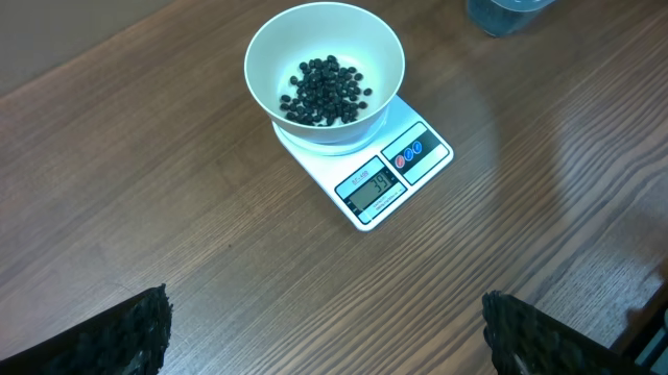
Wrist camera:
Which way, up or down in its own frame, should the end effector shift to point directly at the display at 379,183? down
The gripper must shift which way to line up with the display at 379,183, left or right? right
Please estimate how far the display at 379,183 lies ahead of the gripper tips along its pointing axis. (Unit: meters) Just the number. 0.284
